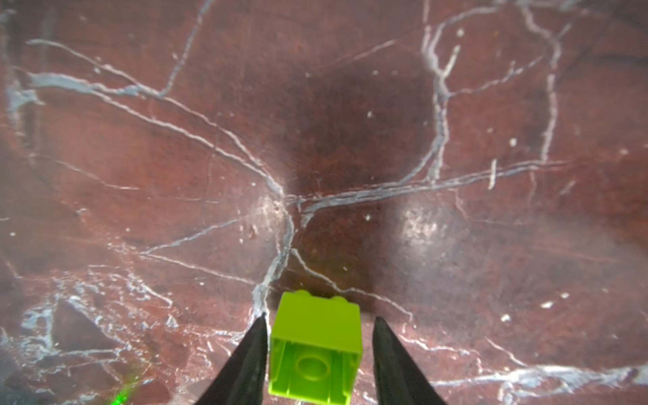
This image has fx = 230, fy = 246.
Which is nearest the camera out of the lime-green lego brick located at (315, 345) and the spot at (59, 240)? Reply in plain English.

Checking the lime-green lego brick located at (315, 345) against the spot at (59, 240), the one with less depth is the lime-green lego brick located at (315, 345).

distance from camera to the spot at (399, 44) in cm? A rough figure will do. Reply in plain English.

The spot at (399, 44) lies at roughly 6 centimeters from the camera.

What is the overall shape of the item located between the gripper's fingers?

Roughly a rectangular block.

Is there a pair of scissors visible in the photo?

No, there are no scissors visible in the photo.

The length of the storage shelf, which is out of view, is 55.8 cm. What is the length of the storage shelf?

The length of the storage shelf is 55.8 cm.

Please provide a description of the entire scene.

The photo looks down on a polished, reddish-brown stone surface crossed by pale, branching veins. At the bottom of the view, a bright green toy brick lies between two dark gripper fingers. Several soft highlights are reflected on the surface.

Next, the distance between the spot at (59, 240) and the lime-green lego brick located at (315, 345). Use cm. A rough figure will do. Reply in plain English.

distance from the spot at (59, 240) to the lime-green lego brick located at (315, 345) is roughly 12 centimeters

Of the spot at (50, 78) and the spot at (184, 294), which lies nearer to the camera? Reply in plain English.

Of the spot at (50, 78) and the spot at (184, 294), the one in front from the camera's view is the spot at (50, 78).

